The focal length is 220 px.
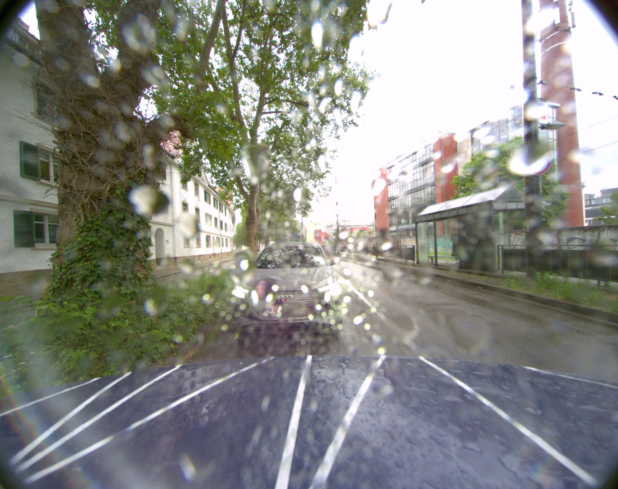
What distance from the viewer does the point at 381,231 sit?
49.0 metres

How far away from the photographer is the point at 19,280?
8.83 m

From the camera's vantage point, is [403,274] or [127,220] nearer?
[127,220]

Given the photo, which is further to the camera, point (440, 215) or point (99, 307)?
point (440, 215)

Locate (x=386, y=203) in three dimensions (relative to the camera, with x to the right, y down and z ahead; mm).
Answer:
(16439, -9242, 46603)

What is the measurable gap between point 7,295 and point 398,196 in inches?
1822

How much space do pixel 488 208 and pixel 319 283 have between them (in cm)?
770

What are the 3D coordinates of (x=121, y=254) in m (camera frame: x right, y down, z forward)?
(-2.67, 0.11, 3.08)

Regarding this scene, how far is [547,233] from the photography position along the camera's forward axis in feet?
44.2

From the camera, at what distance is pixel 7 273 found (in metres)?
8.55

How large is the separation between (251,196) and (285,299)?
8505 mm

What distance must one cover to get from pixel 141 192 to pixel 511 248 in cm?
1071

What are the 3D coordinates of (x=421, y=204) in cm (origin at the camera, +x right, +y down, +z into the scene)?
(1904, -725, 3709)

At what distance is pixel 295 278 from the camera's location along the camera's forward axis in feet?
12.8

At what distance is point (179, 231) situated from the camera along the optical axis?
67.9 feet

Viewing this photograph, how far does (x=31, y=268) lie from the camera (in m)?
9.31

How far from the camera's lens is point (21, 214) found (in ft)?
29.4

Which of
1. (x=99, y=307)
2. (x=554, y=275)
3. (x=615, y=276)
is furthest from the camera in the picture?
(x=554, y=275)

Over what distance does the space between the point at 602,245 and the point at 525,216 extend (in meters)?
15.0

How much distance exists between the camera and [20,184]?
9036 mm

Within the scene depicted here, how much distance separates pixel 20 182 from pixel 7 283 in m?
4.13

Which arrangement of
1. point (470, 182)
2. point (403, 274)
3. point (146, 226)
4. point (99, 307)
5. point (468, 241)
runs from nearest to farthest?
1. point (99, 307)
2. point (146, 226)
3. point (468, 241)
4. point (403, 274)
5. point (470, 182)

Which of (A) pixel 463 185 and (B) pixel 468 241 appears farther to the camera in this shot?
(A) pixel 463 185
